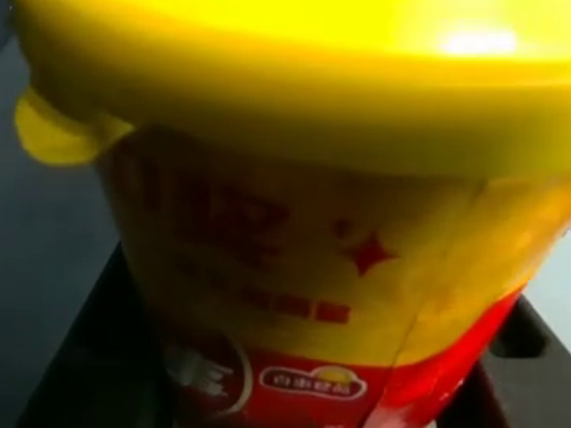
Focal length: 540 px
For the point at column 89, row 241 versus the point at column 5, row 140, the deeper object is the point at column 5, row 140.
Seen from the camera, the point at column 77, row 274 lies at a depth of 259 millimetres.
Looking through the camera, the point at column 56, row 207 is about 288 millimetres away.
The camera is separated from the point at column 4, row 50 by 395 millimetres.
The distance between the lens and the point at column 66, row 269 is 261 millimetres.
